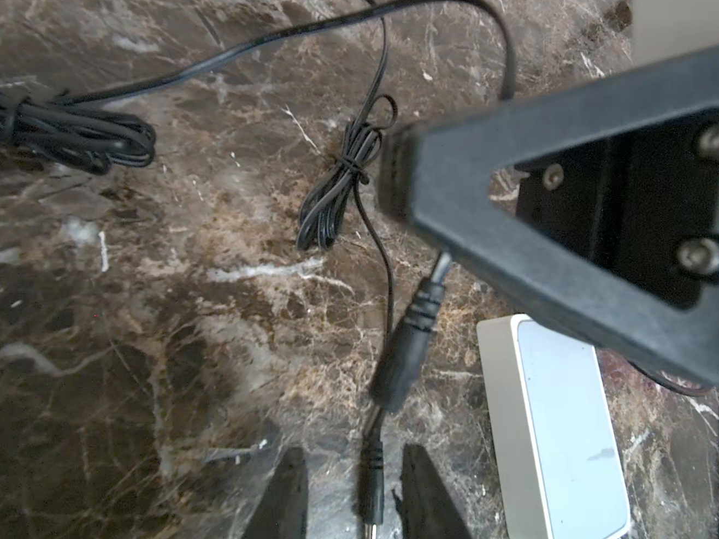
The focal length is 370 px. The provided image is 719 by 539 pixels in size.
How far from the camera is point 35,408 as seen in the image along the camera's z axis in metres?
0.100

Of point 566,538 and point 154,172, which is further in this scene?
point 566,538

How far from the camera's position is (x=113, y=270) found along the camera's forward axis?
117 millimetres

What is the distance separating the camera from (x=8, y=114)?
0.337 feet

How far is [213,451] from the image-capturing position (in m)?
0.120

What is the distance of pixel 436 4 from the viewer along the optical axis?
0.251m

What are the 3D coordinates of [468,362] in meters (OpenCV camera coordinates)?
(0.055, 0.044, 0.189)

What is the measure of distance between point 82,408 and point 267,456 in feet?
0.191

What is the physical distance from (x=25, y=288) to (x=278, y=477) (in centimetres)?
9.0

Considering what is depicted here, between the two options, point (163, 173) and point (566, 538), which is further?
point (566, 538)

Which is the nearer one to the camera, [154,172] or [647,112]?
[647,112]

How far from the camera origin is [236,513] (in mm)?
121

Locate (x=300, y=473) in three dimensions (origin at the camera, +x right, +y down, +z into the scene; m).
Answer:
(-0.013, 0.043, 0.083)

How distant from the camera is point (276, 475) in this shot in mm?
82

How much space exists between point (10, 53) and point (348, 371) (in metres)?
0.155

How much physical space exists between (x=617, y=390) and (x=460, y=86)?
0.725ft

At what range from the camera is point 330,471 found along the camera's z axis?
0.140 m

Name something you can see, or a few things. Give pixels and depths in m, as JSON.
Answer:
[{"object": "plug", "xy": [373, 504], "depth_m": 0.143}, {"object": "white switch", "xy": [566, 443], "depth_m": 0.180}]
